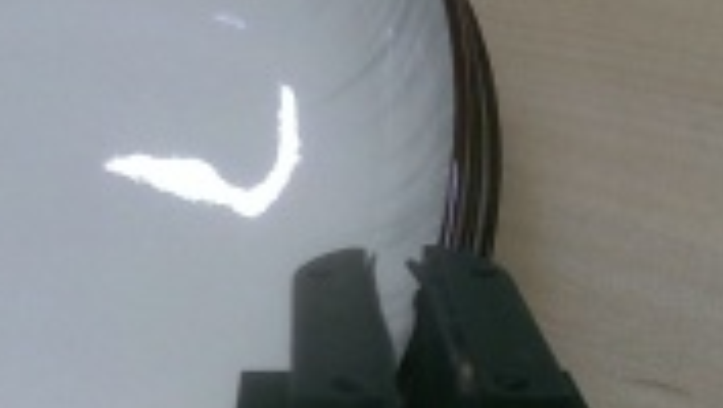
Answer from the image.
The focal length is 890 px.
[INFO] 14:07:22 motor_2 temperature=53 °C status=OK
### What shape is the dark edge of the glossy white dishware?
The dark edge is curved like part of a circle.

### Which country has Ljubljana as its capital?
Slovenia

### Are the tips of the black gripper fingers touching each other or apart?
The tips of the gripper fingers are apart.

### From this vantage point, how far off is the spot at (320, 226) in cm?
Measured from the camera, the spot at (320, 226) is 16.1 centimeters away.

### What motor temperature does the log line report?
The log line reports a motor temperature of 53 °C.

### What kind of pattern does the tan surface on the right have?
It has a faint wood-grain pattern.

